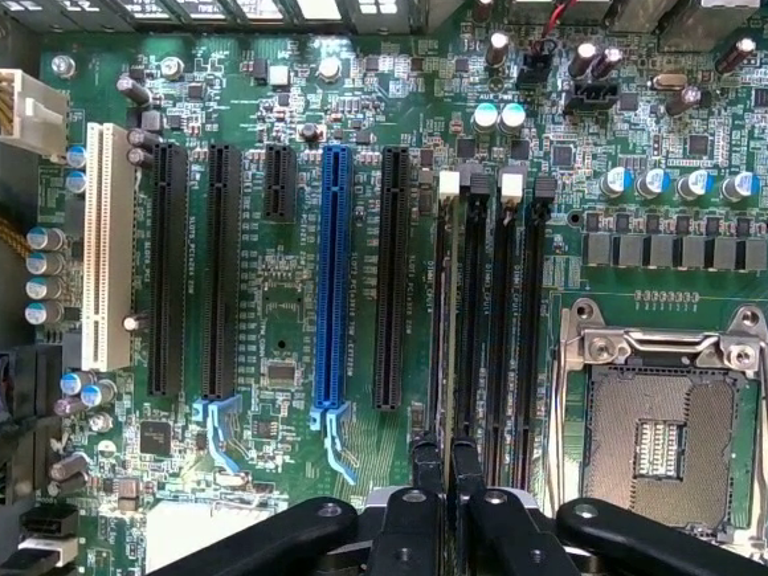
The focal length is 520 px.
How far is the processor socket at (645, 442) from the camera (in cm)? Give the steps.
Physical size: about 4.8 cm
Edges: (587, 436), (727, 451)
Apparent size = sqrt((727 - 587)^2 + (451 - 436)^2) = 141 px
Depth = focal length * physical size / apparent size = 520 * 4.8 / 141 = 17.7 cm
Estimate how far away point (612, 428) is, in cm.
18.0
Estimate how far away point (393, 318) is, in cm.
18.1
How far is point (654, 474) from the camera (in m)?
0.180
